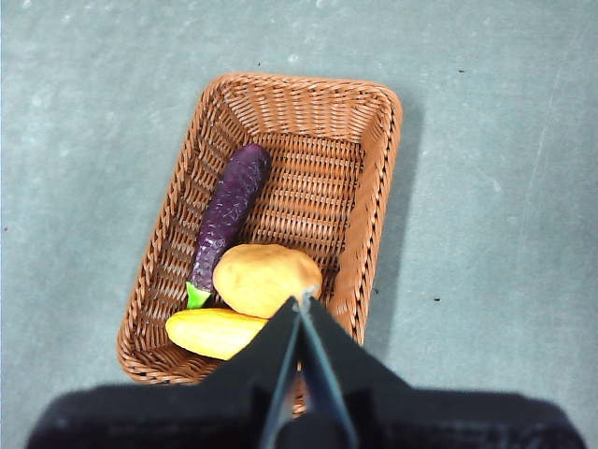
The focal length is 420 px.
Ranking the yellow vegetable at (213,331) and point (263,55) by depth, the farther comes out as point (263,55).
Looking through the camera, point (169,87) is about 0.489 m away.
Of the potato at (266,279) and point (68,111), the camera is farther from point (68,111).
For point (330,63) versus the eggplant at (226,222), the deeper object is point (330,63).
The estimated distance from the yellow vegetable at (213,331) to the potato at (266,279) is 0.063 m.
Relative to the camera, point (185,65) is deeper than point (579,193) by 0.112 m.
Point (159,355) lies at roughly 0.341 m from the camera.
